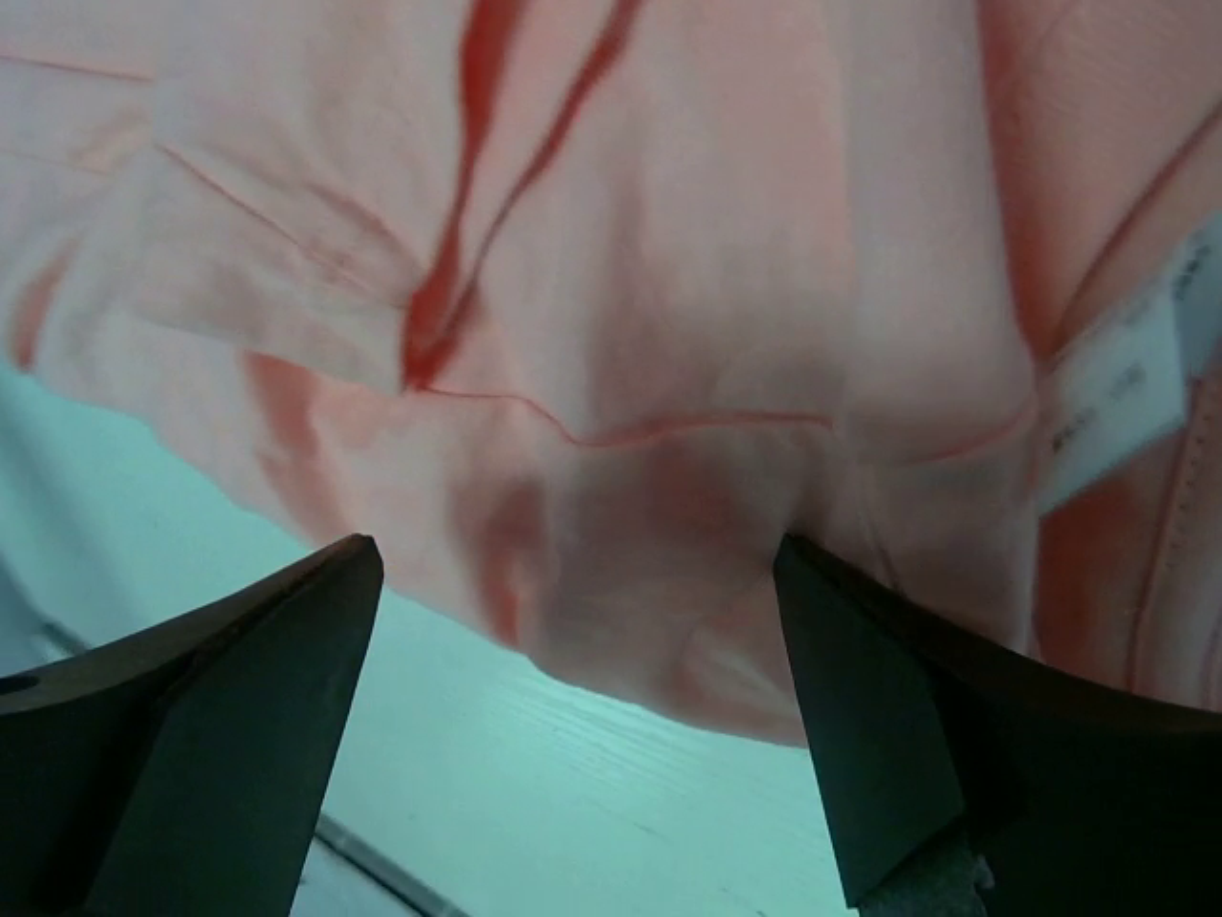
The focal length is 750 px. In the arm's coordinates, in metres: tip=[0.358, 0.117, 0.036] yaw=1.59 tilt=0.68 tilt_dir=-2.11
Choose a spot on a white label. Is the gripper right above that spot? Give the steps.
White label: at (1108, 392)
Going straight down, the gripper lands at: (610, 528)
Offset right in the picture ≈ 0.076 m
Offset up in the picture ≈ 0.050 m
Picture right, in the arm's axes = (cos(yaw), sin(yaw)) = (cos(1.59), sin(1.59)) = (-0.019, 1.000)
Picture up, in the arm's axes = (-sin(yaw), cos(yaw)) = (-1.000, -0.019)
Move = offset right · picture right + offset up · picture up = 0.076 · (-0.019, 1.000) + 0.050 · (-1.000, -0.019) = (-0.051, 0.075) m
Goal = tip + move = (0.358, 0.117) + (-0.051, 0.075) = (0.307, 0.192) m
Distance to move = √((-0.051)² + 0.075²) = 0.091 m
Lined up (within 0.02 m)? 0.091 ≥ 0.02, so no
